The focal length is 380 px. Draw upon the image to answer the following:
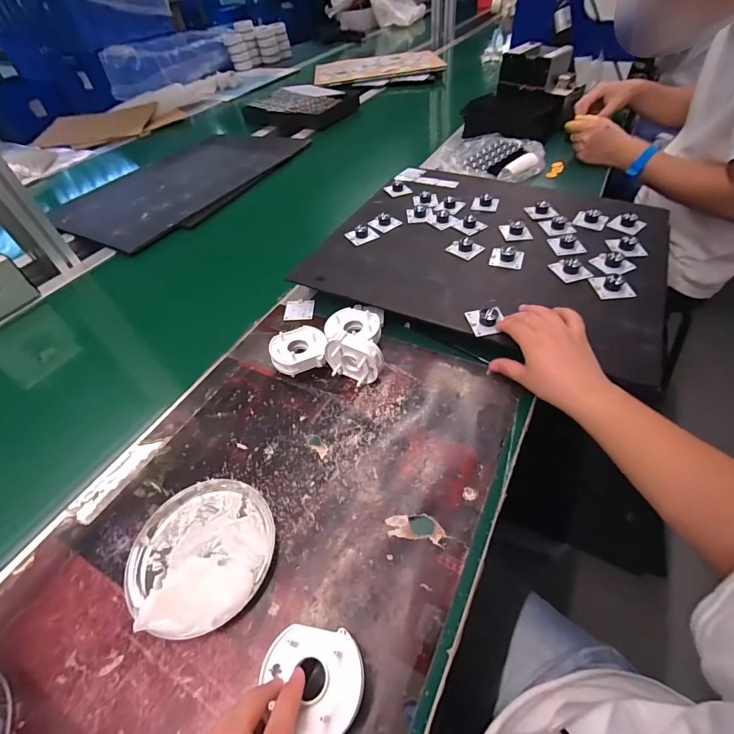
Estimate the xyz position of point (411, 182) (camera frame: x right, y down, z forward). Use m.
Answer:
(0.089, -0.365, 0.744)

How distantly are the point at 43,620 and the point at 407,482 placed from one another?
339 millimetres

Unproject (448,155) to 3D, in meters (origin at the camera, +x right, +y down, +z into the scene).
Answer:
(0.176, -0.452, 0.805)

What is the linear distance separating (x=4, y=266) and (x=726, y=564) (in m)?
0.974

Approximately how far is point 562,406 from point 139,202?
95.7 cm

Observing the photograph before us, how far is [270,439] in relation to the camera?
1.402 ft

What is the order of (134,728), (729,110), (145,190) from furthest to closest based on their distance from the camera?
(145,190) → (729,110) → (134,728)

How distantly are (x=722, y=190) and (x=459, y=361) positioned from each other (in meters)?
0.663

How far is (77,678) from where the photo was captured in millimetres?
301

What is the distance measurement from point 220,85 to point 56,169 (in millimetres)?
788

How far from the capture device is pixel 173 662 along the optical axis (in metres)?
0.303

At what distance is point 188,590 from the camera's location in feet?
1.011

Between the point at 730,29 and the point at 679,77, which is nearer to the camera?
the point at 730,29

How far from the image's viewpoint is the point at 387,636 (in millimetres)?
300

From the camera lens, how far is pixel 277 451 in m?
0.416

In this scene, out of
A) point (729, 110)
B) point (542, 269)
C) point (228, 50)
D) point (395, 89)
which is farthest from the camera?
point (228, 50)

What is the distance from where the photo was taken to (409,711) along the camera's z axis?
0.270 m

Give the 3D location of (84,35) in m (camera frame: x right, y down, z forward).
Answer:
(-1.328, -1.564, 1.801)

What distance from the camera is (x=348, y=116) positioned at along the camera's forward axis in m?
1.186

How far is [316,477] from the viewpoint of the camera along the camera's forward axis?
39.3 cm

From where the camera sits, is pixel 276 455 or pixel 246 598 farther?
pixel 276 455

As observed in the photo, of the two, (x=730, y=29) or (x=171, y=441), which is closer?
(x=171, y=441)

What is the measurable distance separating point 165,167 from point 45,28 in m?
1.583
